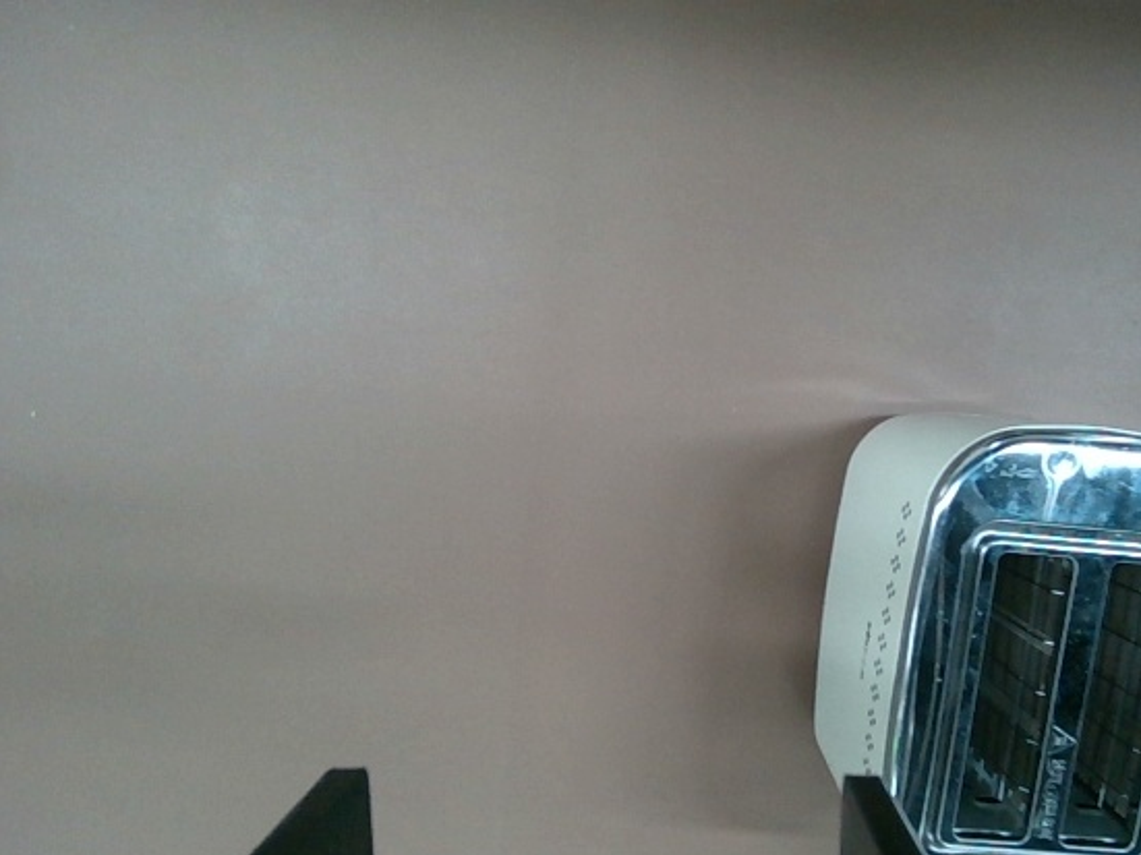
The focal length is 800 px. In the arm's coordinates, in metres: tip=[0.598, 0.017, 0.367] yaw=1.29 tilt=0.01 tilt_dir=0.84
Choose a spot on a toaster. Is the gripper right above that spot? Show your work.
Toaster: pixel (1036, 580)
Spot straight below the gripper: (636, 523)
Gap right in the image ≈ 0.185 m
Gap up in the image ≈ -0.004 m
Image right, in the arm's axes = (cos(yaw), sin(yaw)) = (cos(1.29), sin(1.29)) = (0.277, 0.961)
Image up, in the arm's axes = (-sin(yaw), cos(yaw)) = (-0.961, 0.277)
Move = gap right × image right + gap up × image up = 0.185 × (0.277, 0.961) + (-0.004) × (-0.961, 0.277) = (0.055, 0.177) m
New position = tip + move = (0.598, 0.017) + (0.055, 0.177) = (0.653, 0.194) m
Distance to move = √(0.055² + 0.177²) = 0.185 m
Lined up (within 0.02 m)? 0.185 ≥ 0.02, so no
